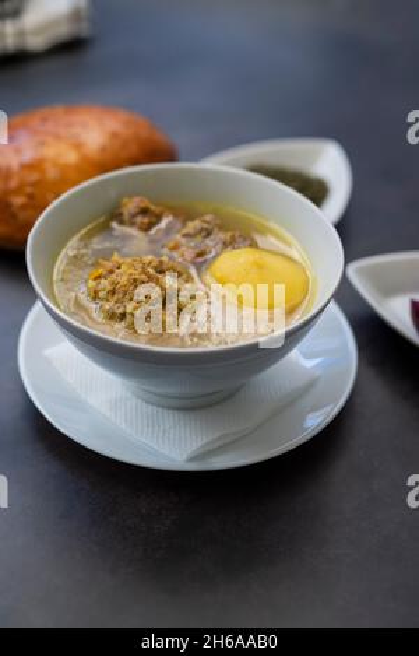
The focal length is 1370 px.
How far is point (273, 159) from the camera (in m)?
0.91
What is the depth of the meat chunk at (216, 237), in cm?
74.3
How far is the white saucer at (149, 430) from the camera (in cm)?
69.5
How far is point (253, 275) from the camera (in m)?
0.71
